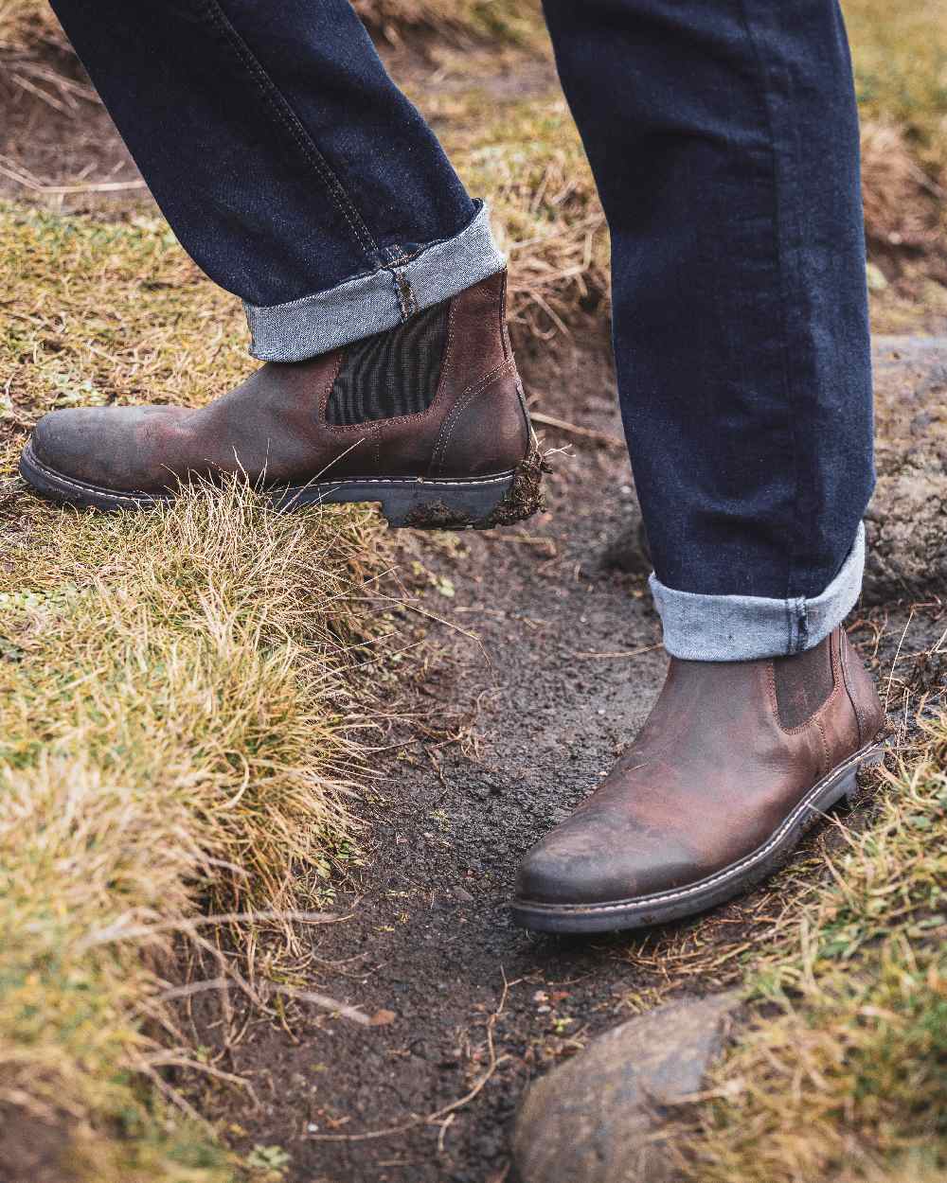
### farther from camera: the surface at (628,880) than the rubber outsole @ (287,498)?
No

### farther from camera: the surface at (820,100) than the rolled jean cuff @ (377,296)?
No

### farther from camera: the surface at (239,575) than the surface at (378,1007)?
Yes

